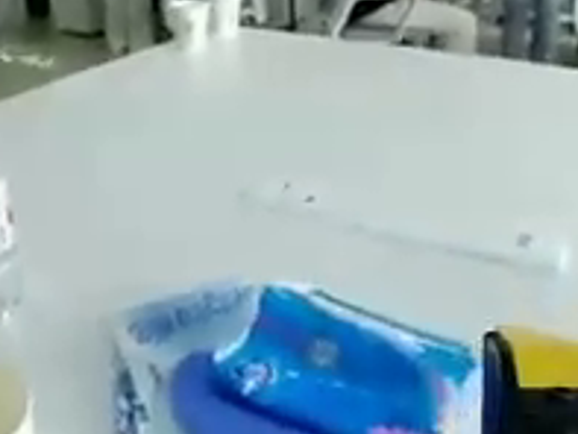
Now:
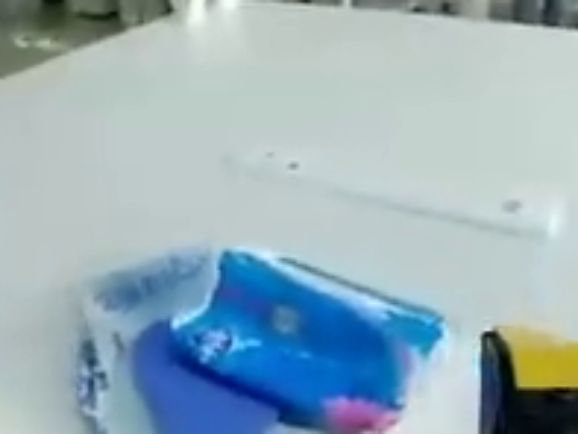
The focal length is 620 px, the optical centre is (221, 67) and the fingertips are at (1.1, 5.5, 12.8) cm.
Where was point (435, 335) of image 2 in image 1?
[467, 366]
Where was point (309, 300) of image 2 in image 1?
[347, 334]
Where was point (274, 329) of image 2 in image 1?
[311, 361]
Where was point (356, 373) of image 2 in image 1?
[393, 403]
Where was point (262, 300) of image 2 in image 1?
[301, 333]
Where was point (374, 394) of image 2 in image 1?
[411, 423]
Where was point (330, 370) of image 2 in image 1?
[365, 400]
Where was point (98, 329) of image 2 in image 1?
[133, 361]
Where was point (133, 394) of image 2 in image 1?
[174, 425]
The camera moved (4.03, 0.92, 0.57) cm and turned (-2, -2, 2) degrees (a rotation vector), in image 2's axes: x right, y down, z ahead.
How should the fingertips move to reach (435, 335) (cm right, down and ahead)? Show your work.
Same point in image 1: (467, 366)
Lens distortion: too large to triangulate
Depth ≈ 28.1 cm
Right of the camera ≈ 10.9 cm
Down from the camera ≈ 13.7 cm
Offset = (right, down, depth) - fingertips = (10.9, 13.7, 28.1) - (1.1, 5.5, 12.8) = (9.8, 8.2, 15.3) cm
Would the fingertips close on that exact spot? no
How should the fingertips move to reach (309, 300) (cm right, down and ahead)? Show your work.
Same point in image 1: (347, 334)
Lens distortion: too large to triangulate
Depth ≈ 31.9 cm
Right of the camera ≈ 4.8 cm
Down from the camera ≈ 12.7 cm
Offset = (right, down, depth) - fingertips = (4.8, 12.7, 31.9) - (1.1, 5.5, 12.8) = (3.7, 7.2, 19.1) cm
Would the fingertips close on that exact spot? no
